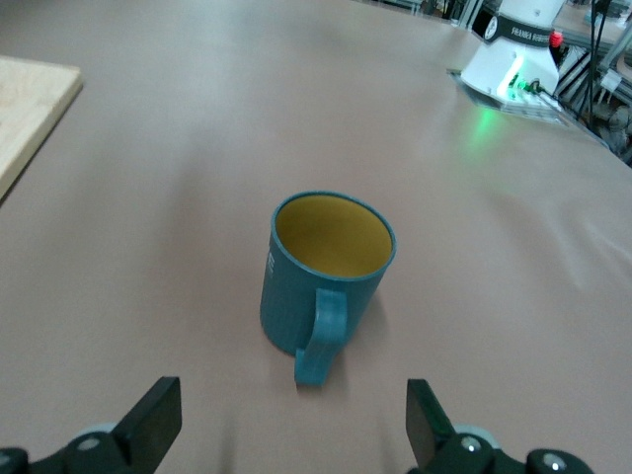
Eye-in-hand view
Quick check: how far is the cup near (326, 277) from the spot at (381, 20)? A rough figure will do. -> 125 centimetres
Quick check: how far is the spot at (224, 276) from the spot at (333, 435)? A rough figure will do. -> 15 centimetres
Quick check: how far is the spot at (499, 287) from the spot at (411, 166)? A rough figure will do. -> 21 centimetres
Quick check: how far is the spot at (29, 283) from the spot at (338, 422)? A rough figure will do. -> 24 centimetres
